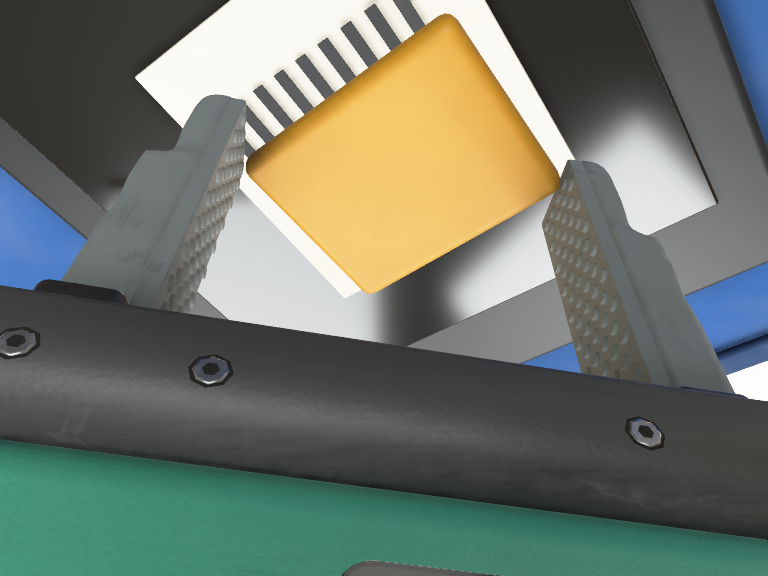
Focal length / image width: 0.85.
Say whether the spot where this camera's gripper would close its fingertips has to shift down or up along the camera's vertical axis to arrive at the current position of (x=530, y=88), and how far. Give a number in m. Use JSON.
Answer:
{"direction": "up", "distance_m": 0.049}

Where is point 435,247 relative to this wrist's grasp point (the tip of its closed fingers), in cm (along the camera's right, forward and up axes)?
(0.9, 0.6, -2.0)

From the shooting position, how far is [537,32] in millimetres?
249

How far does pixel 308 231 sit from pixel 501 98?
0.057m

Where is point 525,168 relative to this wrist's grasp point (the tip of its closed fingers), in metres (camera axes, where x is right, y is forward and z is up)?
(0.028, -0.010, -0.003)

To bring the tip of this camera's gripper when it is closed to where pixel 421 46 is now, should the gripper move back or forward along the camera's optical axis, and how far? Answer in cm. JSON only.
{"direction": "back", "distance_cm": 2.6}

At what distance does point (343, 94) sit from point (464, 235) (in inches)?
1.82

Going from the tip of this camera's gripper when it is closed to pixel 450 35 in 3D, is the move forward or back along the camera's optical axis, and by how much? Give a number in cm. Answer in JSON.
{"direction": "back", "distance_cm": 2.8}

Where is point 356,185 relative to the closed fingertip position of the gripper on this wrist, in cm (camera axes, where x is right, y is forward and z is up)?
(-1.1, -0.5, -0.6)

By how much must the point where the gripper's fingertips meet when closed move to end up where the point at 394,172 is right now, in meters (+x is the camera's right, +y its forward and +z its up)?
(-0.002, -0.008, -0.003)

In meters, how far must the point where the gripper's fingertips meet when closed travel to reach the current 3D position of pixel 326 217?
0.023

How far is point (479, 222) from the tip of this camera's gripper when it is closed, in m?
0.024

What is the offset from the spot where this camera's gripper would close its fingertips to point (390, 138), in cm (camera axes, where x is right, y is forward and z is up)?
(-0.3, -1.3, 0.4)

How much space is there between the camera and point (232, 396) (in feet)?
0.231

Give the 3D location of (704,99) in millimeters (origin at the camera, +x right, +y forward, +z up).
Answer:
(130, 267, 76)

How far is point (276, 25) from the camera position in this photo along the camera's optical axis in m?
0.248

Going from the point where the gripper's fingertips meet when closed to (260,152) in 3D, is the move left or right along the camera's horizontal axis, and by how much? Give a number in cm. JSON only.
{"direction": "left", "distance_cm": 3.4}

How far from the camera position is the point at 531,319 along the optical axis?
13.69 inches

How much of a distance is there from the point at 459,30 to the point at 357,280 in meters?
0.069

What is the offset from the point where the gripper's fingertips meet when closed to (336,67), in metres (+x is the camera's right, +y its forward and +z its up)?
(-0.023, 0.094, 0.055)
